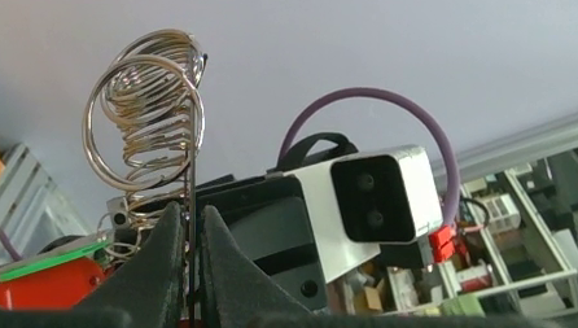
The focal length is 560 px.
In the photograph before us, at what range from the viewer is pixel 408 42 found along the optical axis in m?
0.74

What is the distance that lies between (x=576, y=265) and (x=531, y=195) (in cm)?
64.7

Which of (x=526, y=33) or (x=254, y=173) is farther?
(x=254, y=173)

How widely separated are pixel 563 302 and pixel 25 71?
450.9cm

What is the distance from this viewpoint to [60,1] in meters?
0.67

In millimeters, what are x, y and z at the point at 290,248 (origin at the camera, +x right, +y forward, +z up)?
(-1, 258, -38)

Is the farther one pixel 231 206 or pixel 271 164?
pixel 271 164

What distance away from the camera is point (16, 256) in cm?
69.8

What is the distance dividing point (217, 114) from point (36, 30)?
0.27 m

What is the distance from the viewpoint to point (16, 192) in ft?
2.45

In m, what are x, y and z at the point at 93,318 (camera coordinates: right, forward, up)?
(-0.012, 0.033, -0.010)

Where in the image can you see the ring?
(198, 105)

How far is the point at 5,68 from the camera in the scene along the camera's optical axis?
0.72 metres

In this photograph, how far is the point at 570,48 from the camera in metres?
0.76

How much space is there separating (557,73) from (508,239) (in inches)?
159.03

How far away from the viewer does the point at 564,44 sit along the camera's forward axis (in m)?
0.76

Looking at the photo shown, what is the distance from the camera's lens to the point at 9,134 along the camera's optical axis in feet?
2.57

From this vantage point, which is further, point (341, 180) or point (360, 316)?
point (341, 180)
